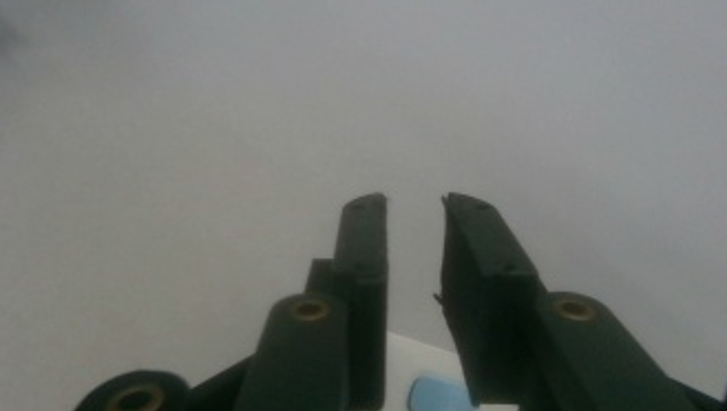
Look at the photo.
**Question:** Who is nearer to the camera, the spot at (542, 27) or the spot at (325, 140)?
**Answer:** spot at (325, 140)

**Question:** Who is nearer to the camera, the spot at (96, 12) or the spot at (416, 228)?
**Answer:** spot at (416, 228)

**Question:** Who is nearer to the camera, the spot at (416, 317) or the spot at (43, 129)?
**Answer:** spot at (416, 317)

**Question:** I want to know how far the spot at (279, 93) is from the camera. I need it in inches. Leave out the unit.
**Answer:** 9.5

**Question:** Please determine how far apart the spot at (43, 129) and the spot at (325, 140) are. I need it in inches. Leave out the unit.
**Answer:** 5.4

